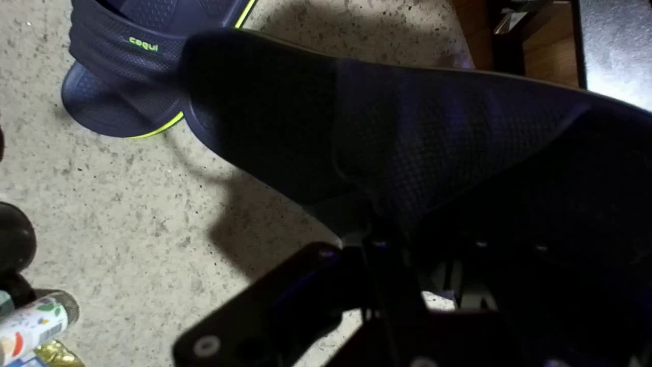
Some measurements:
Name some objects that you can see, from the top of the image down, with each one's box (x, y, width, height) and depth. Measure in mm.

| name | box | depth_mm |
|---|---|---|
| dark blue slide sandal | [62, 0, 193, 138] | 304 |
| black round object | [0, 202, 36, 72] | 420 |

